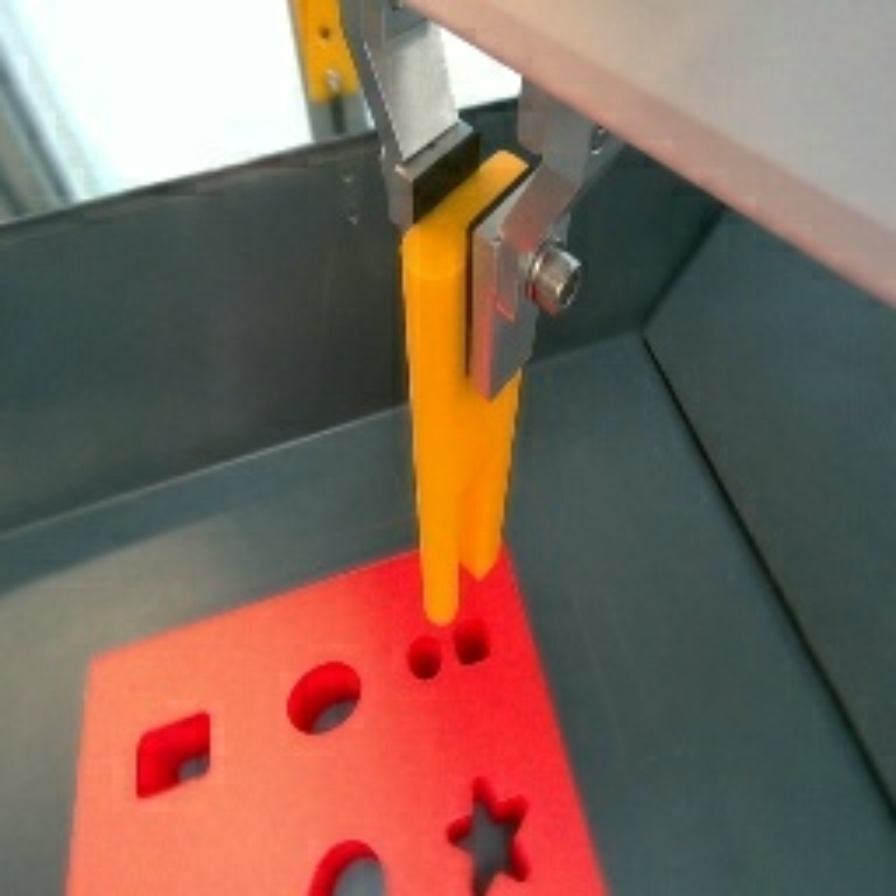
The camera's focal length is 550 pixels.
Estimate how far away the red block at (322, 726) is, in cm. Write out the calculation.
True span ≈ 23.3 cm
Opposite edges: (85, 726), (554, 726)
Apparent span = 554 − 85 = 469 px
Depth = focal length × true span ÷ apparent span = 550 × 23.3 ÷ 469 = 27.3 cm
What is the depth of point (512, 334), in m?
0.14
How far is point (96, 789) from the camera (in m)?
0.26
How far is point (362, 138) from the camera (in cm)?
32.7
